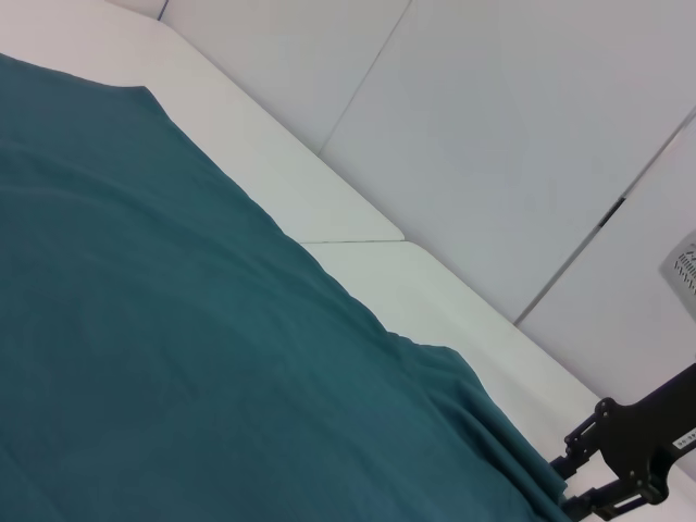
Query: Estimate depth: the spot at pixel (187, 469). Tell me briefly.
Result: About 33.7 centimeters from the camera.
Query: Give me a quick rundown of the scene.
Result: A large piece of dark teal cloth is spread over a white surface, with pale panels behind it. A black gripper at the lower right is at the edge of the cloth, and part of a light grey object with dark markings shows at the right edge.
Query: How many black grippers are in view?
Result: Just one
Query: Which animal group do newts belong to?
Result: Newts are amphibians.
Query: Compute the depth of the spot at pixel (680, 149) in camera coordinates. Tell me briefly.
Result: 72.7 centimeters from the camera.
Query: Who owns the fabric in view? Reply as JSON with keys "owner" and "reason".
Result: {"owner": null, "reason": "can't tell who owns it from a photo"}
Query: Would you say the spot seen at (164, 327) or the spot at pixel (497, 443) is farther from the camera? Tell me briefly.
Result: The spot at pixel (497, 443) lies farther out.
